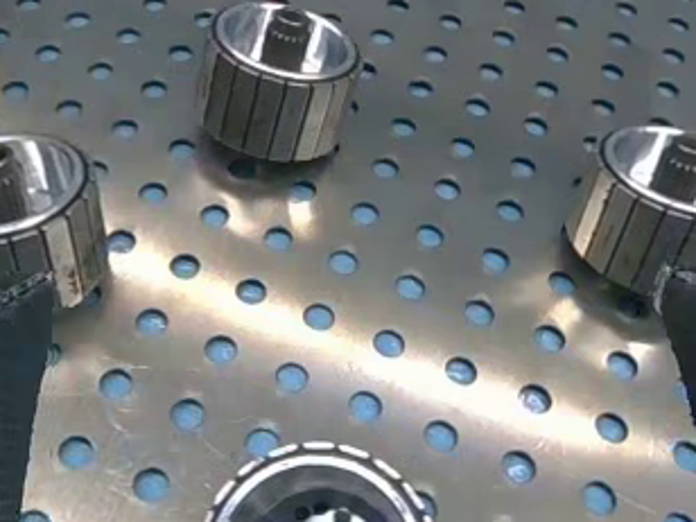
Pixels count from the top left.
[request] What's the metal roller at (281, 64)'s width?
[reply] Probably around 0.034 m.
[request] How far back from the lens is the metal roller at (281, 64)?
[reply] About 0.207 m from the camera.
